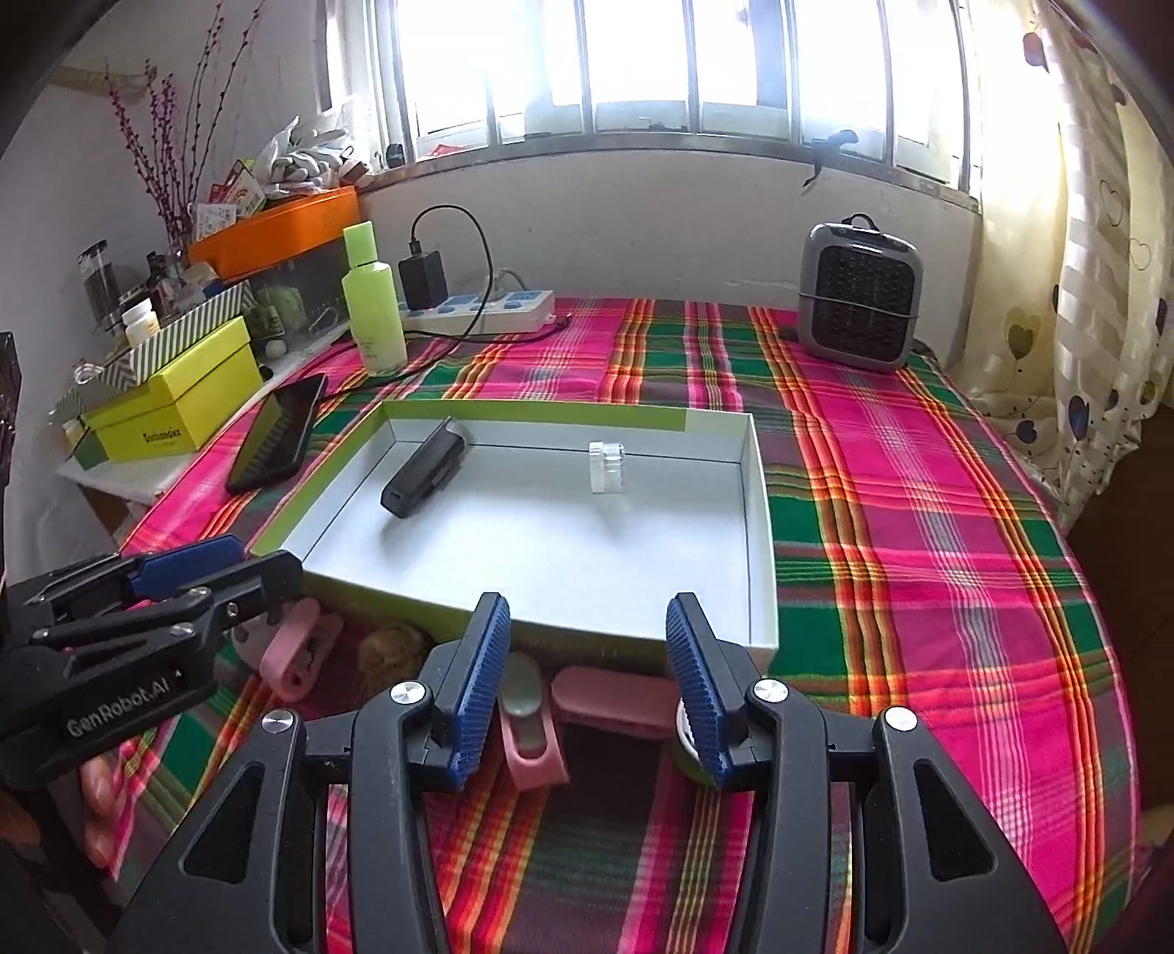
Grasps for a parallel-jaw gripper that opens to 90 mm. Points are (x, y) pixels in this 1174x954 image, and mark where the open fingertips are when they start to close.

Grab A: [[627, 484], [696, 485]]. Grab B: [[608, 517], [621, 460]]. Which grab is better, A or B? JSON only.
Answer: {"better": "B", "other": "finger_hits_object"}

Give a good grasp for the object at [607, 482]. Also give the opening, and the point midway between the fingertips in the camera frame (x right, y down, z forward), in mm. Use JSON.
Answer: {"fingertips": [[573, 485], [643, 484]], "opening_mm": 38, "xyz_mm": [14, -4, 246]}

